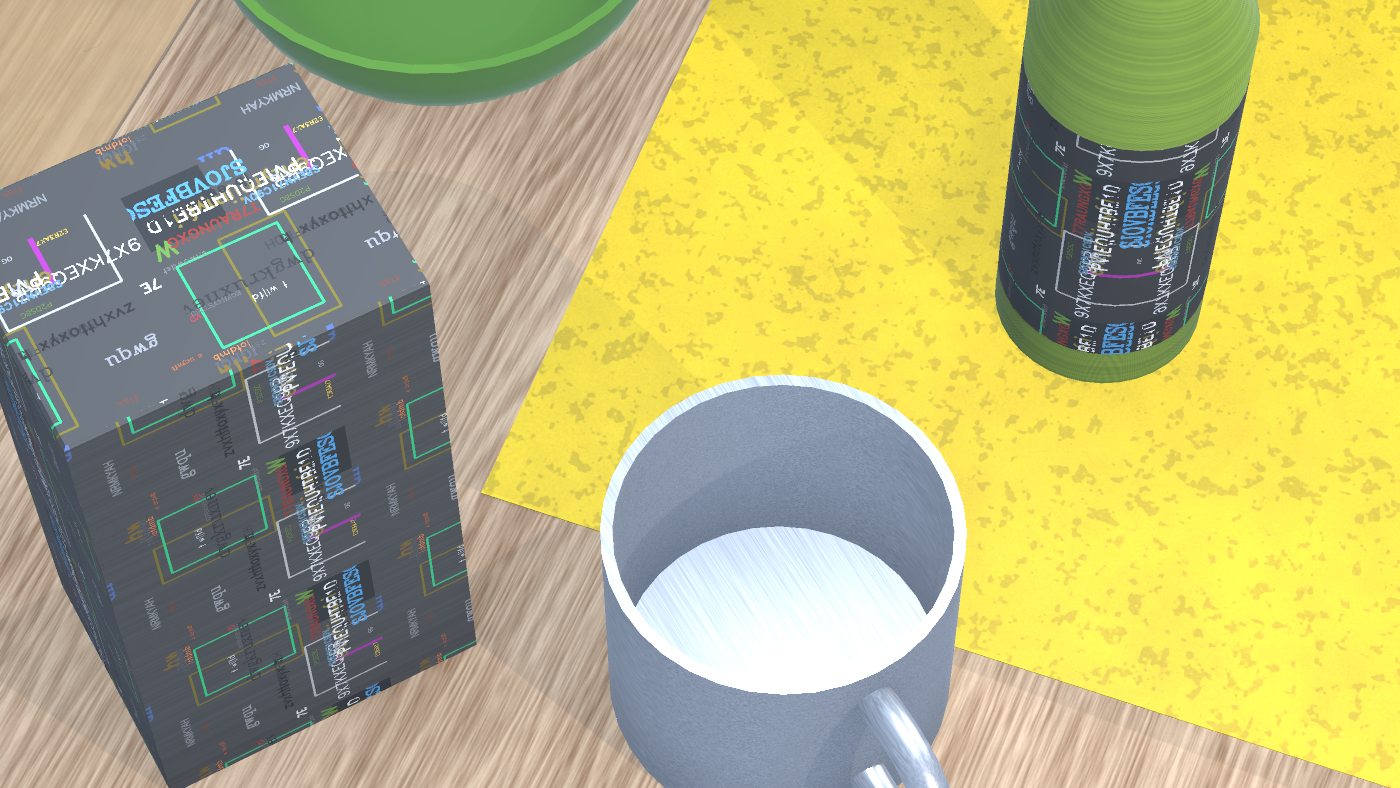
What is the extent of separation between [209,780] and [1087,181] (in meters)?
0.272

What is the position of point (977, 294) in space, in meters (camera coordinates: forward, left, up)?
(0.979, -0.078, 0.028)

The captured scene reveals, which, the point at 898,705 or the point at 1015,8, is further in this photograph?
the point at 1015,8

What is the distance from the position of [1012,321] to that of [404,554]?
19.7 cm

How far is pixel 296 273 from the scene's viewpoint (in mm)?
776

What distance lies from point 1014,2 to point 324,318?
33.2 centimetres

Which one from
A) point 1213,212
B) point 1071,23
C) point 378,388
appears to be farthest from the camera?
point 1213,212

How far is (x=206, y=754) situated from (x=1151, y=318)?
275 mm

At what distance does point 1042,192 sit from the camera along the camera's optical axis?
2.965ft

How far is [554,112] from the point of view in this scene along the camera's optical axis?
39.90 inches

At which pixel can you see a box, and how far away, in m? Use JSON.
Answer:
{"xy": [232, 423], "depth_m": 0.778}

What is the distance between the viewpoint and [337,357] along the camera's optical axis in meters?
0.779

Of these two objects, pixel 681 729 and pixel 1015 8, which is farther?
pixel 1015 8

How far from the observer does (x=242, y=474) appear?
797 mm

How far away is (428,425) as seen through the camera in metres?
0.822

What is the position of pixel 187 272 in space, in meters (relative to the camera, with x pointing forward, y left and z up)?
(0.776, 0.114, 0.027)

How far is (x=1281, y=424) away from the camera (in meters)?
0.956

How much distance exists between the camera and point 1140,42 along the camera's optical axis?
0.845 m
